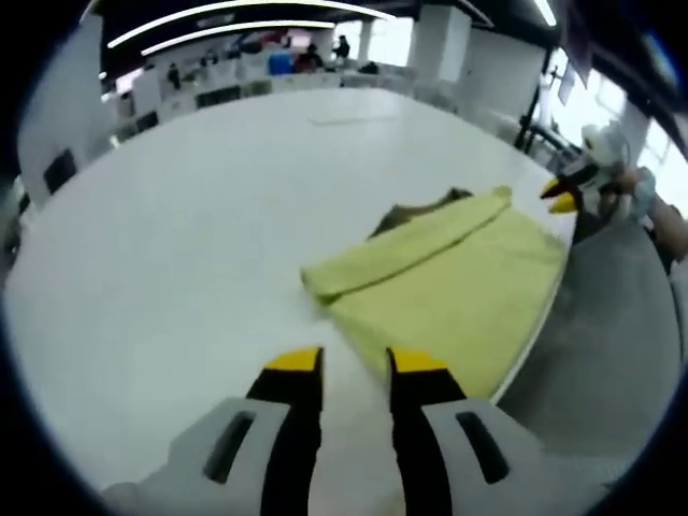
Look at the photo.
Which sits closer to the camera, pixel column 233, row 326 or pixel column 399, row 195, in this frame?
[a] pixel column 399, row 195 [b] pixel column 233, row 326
b
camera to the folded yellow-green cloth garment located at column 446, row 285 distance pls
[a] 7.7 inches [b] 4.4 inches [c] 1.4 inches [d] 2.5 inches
a
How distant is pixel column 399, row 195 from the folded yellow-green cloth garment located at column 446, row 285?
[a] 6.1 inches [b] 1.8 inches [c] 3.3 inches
a
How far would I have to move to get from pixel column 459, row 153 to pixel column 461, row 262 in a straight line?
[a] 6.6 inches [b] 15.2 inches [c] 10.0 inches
b
